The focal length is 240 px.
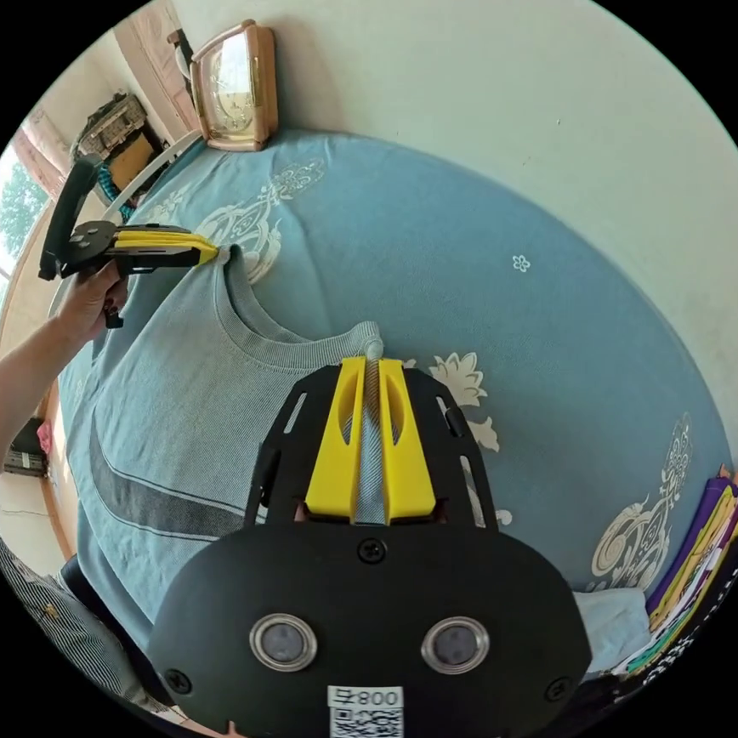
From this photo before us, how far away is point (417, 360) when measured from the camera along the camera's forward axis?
0.233 metres

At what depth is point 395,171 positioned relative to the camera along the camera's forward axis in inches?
12.39

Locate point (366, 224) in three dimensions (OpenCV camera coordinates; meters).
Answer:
(-0.003, -0.195, 0.286)

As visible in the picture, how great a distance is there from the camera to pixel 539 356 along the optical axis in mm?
219

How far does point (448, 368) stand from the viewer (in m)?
0.229

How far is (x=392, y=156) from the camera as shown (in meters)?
0.330

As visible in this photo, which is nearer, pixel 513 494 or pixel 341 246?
pixel 513 494

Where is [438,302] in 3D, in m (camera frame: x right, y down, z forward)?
(0.076, -0.073, 0.247)

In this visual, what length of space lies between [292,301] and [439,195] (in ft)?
0.867

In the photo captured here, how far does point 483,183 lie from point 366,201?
0.655 feet

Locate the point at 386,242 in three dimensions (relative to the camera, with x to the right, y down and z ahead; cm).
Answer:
(2.2, -15.8, 27.4)

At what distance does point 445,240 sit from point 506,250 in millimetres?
81

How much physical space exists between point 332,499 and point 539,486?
23.9cm

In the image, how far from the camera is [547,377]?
213 millimetres

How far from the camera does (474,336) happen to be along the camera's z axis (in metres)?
0.233

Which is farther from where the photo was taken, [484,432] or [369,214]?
[369,214]

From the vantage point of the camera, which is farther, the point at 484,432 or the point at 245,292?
the point at 245,292

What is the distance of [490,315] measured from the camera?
237 millimetres

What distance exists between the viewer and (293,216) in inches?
12.04

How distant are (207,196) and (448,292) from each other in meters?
0.555

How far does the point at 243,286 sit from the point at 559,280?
16.02 inches
